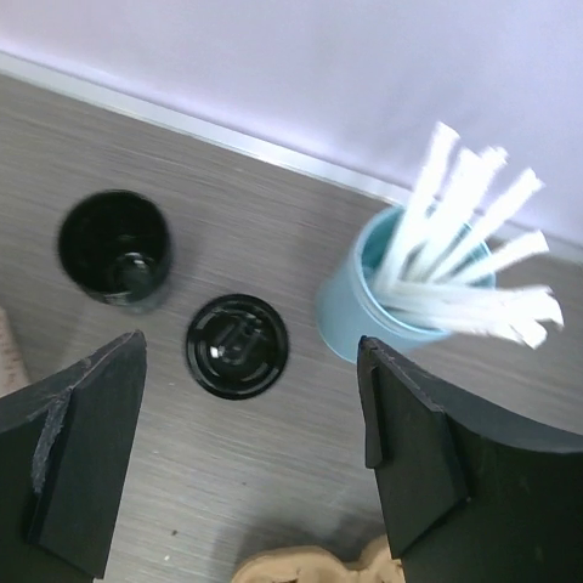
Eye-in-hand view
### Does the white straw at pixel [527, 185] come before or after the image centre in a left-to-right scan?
After

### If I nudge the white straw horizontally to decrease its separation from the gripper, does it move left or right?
Left

